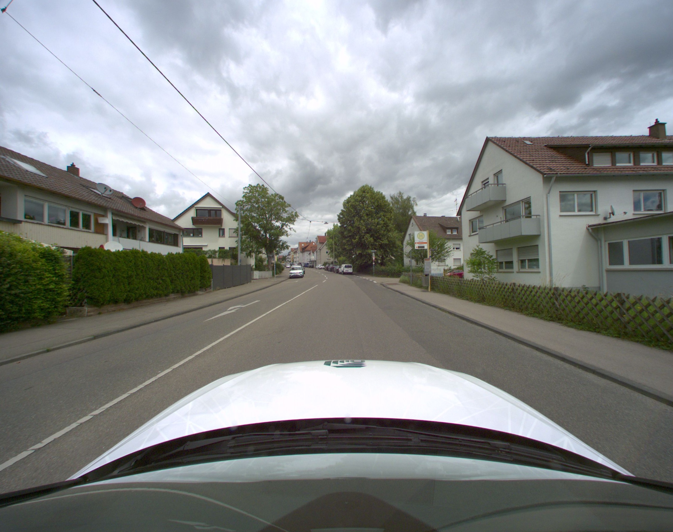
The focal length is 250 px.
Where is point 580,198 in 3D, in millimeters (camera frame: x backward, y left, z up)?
(-16559, -15723, 4264)

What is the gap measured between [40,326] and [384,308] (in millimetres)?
10604

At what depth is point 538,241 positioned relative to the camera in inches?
570

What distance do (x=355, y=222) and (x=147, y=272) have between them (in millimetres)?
33763

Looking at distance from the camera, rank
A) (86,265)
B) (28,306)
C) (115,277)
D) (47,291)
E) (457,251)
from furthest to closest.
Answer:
(457,251)
(115,277)
(86,265)
(47,291)
(28,306)

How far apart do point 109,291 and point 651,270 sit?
935 inches

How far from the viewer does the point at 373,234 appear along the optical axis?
4268cm

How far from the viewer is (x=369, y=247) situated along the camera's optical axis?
45191 mm

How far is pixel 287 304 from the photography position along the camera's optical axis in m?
10.8

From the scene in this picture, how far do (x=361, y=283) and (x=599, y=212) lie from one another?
15651mm

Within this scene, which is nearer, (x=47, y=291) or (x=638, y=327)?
(x=638, y=327)

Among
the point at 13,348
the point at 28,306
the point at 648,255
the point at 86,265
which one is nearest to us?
the point at 13,348

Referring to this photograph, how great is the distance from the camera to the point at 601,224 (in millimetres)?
13324

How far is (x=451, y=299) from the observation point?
10.3 meters

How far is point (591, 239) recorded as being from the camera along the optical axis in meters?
14.1

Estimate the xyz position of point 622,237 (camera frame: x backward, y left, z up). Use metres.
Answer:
(-12.95, -14.44, 1.37)

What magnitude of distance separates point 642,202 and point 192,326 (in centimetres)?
2316

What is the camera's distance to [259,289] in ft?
63.5

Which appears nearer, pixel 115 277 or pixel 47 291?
pixel 47 291

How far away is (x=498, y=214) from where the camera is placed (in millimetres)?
17967

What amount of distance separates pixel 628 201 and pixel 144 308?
998 inches

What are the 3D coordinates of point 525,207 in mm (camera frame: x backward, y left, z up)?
(-18465, -13517, 4092)

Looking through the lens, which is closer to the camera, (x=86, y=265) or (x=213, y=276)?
(x=86, y=265)
